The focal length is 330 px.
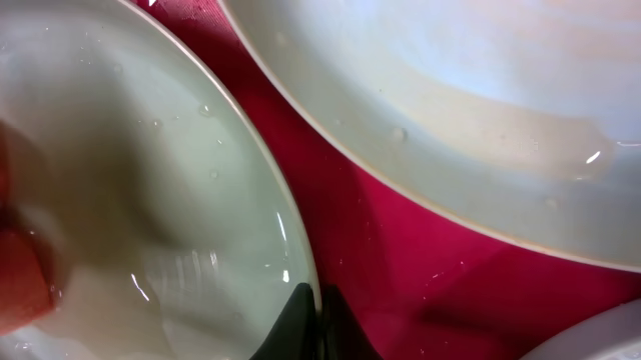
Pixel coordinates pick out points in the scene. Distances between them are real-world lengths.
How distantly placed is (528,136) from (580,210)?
0.021 m

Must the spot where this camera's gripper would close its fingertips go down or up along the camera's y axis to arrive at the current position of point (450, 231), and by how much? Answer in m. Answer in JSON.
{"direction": "up", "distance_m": 0.021}

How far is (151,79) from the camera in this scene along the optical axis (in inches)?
3.67

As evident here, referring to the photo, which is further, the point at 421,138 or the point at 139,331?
the point at 139,331

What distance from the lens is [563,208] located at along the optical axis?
0.073 m

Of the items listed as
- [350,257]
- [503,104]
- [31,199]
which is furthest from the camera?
[31,199]

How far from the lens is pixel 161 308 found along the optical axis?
11.6 cm

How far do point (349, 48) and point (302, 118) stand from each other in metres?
0.021

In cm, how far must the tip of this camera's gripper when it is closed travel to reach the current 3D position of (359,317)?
1.5

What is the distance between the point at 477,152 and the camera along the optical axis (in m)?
0.074

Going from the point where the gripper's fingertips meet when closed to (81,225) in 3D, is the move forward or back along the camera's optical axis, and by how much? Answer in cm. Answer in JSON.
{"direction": "forward", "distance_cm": 2.3}

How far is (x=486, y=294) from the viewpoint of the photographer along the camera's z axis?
0.087 metres

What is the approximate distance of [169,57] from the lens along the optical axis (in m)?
0.089

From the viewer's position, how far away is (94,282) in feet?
0.401

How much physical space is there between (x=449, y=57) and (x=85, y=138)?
0.114 m

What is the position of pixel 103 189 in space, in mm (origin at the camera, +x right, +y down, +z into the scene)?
(-75, 4, 113)

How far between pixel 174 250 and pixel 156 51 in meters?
0.063

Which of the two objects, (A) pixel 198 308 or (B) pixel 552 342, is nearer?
(B) pixel 552 342

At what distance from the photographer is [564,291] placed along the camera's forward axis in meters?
0.082

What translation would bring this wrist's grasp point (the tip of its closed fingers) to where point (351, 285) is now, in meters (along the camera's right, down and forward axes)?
(0.010, -0.003, 0.002)

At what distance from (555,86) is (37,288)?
0.182 m

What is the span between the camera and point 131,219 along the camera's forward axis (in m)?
0.112

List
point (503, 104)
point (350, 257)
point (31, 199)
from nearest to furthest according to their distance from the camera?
point (503, 104)
point (350, 257)
point (31, 199)

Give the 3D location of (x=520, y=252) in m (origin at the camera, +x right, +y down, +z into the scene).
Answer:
(0.052, 0.019, 0.083)

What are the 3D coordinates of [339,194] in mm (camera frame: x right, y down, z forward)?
(6, 4, 91)

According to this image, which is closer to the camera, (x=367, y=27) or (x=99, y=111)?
(x=367, y=27)

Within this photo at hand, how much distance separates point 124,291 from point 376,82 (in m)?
0.115
